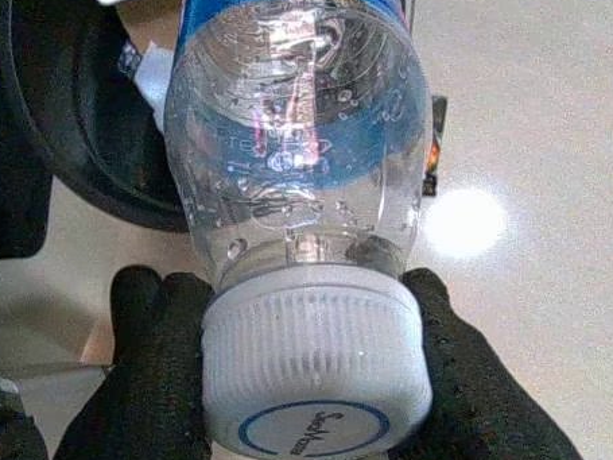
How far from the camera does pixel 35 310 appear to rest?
0.572 meters

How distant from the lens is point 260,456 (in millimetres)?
80

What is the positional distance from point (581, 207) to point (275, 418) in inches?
21.26

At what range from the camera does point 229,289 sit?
75mm

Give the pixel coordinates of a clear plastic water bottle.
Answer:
[294, 126]

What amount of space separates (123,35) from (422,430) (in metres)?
0.421

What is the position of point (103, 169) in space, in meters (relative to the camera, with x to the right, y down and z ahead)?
(-0.140, -0.042, 0.365)

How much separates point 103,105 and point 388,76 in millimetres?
351

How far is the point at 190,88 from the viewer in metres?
0.107

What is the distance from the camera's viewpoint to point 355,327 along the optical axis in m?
0.066

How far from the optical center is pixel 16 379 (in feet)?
1.073

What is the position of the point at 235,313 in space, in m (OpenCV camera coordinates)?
(-0.009, 0.011, 0.071)

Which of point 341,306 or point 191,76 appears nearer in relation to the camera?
point 341,306

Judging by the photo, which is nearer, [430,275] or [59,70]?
[430,275]

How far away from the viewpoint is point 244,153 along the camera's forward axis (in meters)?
0.096

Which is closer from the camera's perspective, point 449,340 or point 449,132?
point 449,340

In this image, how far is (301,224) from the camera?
0.084m

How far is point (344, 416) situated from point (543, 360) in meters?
0.531
